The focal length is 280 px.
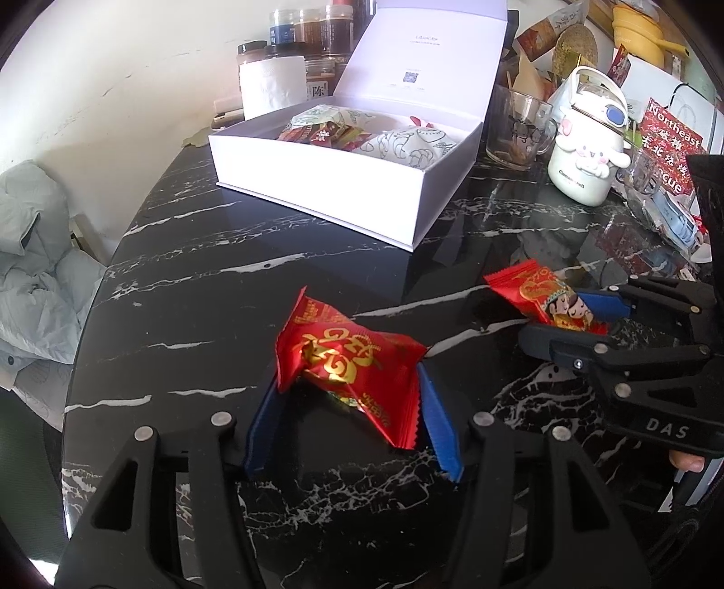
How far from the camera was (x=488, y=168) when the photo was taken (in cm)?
30.1

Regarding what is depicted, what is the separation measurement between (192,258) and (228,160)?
0.111 m

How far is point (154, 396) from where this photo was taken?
0.113 metres

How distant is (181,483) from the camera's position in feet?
0.279

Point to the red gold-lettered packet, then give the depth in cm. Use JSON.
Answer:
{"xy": [348, 363], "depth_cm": 10.1}

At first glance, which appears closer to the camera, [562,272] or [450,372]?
[450,372]

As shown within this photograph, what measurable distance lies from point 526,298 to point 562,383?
0.185ft

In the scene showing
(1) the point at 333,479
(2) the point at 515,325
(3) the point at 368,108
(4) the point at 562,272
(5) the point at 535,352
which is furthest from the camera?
(3) the point at 368,108

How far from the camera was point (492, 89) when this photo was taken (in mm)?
259

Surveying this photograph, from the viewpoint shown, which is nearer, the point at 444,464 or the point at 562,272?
the point at 444,464

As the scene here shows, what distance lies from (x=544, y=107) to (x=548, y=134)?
0.174ft

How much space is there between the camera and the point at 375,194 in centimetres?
17.2

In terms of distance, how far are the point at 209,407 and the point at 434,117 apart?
38.2 cm

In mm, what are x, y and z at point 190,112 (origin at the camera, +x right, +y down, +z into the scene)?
(-356, -389, 437)

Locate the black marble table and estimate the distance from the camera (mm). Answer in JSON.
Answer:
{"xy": [204, 290], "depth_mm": 163}

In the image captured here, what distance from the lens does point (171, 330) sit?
141mm

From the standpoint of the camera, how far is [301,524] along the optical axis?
8.1cm

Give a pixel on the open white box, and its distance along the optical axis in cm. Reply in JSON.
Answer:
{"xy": [325, 194], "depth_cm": 19.6}

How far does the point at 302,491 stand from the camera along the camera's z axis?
9.1 centimetres

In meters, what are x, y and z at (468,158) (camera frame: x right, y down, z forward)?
(0.122, -0.139, 0.253)
